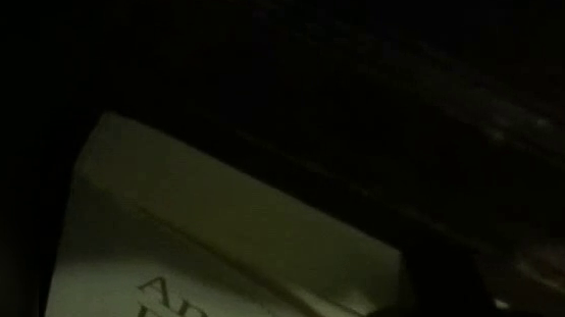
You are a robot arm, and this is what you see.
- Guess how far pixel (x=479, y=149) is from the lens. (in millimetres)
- 164 millimetres
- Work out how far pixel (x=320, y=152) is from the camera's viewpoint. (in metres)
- 0.180 metres
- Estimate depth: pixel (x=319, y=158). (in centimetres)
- 18.2 centimetres
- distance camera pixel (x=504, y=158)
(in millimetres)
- 163 millimetres
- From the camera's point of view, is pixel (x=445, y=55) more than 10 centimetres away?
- yep
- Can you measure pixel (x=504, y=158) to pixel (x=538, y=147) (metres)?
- 0.008 metres
